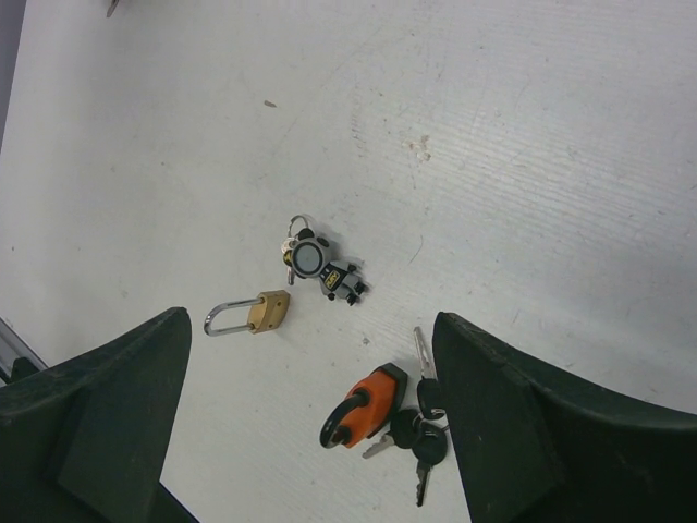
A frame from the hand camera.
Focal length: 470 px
Do I correct left or right to get aligned with the key located at x=430, y=447? Answer in a sentence. To bring the tool in line with the key located at x=430, y=447, nudge it right.
Report fingertip-to-brass padlock range. (in cm) Round it. Answer in a sentence. The straight-line distance between the gripper tips and the brass padlock is 18 cm.
Looking at this photo, what's the depth of the key located at x=430, y=447 (cm)? Round it. Answer in a sentence. From where the picture was taken, the key located at x=430, y=447 is about 28 cm away.
